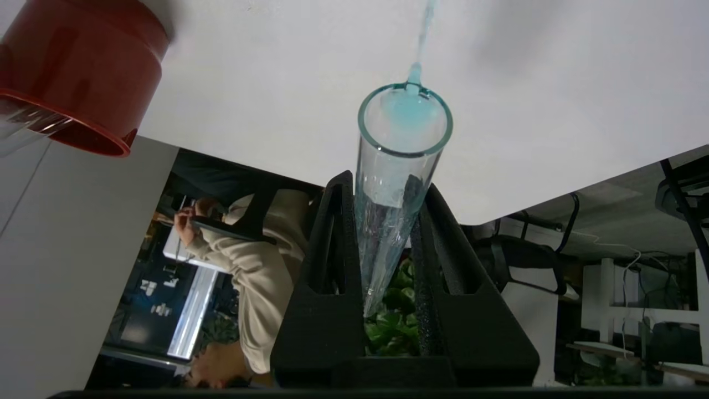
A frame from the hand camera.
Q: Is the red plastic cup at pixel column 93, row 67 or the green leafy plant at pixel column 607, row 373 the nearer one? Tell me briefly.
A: Closer: the red plastic cup
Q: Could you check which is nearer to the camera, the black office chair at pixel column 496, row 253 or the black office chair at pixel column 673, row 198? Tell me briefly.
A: The black office chair at pixel column 673, row 198.
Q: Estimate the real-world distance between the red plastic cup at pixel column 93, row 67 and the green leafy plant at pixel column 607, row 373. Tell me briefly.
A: Roughly 139.2 inches in a straight line.
